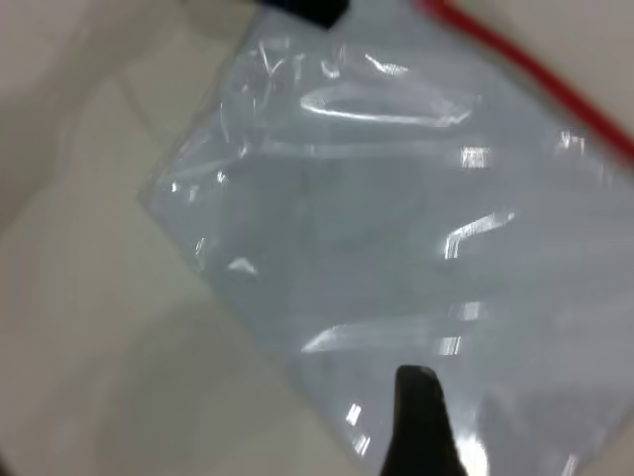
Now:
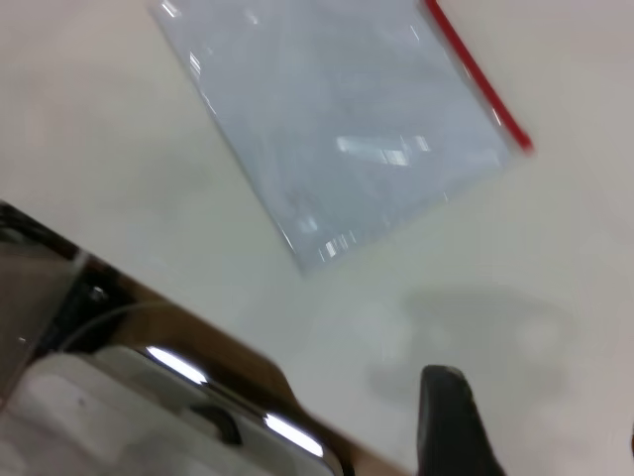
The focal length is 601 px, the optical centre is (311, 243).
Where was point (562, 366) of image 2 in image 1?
out of view
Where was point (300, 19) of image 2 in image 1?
[412, 243]
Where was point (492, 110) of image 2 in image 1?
out of view
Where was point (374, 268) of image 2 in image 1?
out of view
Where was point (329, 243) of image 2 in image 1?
out of view
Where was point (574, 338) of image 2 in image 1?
out of view
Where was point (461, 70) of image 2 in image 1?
out of view
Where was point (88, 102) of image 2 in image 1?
[98, 296]
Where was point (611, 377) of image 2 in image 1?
out of view
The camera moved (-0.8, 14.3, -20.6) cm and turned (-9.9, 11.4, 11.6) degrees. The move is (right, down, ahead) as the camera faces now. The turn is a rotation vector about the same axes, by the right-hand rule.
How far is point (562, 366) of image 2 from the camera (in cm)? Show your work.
Same point in image 1: out of view, so can't triangulate
Depth by eye ≈ 51.7 cm
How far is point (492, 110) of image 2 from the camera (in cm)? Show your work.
Same point in image 1: out of view, so can't triangulate
Depth by eye ≈ 54.1 cm
